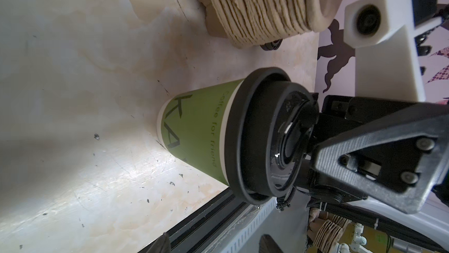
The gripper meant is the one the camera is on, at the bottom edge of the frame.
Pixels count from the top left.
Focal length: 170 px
Figure out if the end effector must move up or down in its own image frame to point at the green-sided paper cup at (216, 123). Answer: Up
i need the depth for the green-sided paper cup at (216, 123)
[inches] Answer: 4.2 in
